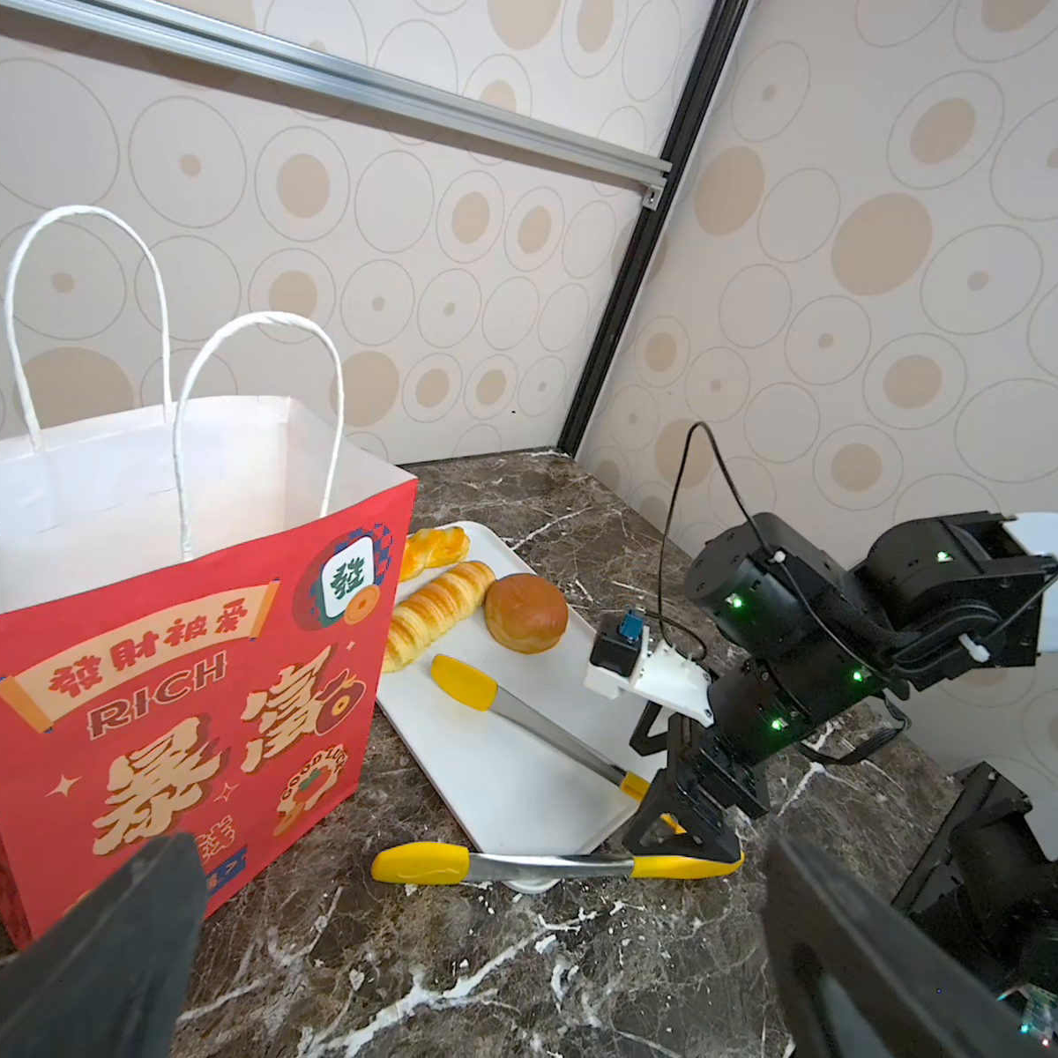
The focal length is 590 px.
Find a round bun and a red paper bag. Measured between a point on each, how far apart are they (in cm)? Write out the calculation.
Round bun: pixel (525, 607), depth ≈ 63.7 cm
Red paper bag: pixel (78, 563), depth ≈ 31.4 cm
Offset in the image plane ≈ 26.9 cm
Depth offset = 63.7 - 31.4 = 32.3 cm
Distance = √(offset in the image plane² + depth offset²) = √(26.9² + 32.3²) = 42.0 cm
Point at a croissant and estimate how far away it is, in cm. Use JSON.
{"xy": [455, 592], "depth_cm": 64.3}
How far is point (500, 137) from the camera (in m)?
0.690
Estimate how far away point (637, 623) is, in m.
0.424
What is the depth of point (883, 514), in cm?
74.8
